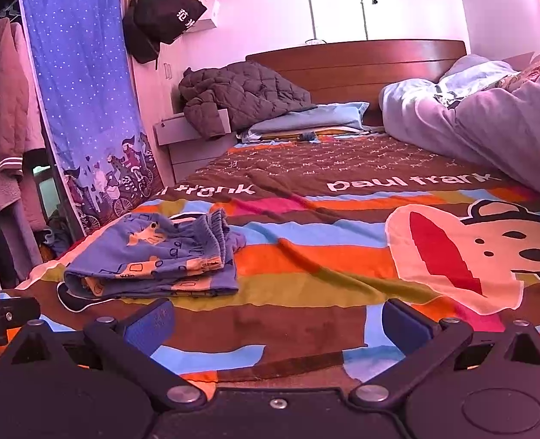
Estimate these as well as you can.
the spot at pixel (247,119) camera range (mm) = 1628
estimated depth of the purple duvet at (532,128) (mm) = 407
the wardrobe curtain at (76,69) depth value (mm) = 988
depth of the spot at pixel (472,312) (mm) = 232
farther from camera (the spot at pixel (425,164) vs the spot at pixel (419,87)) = spot at pixel (419,87)
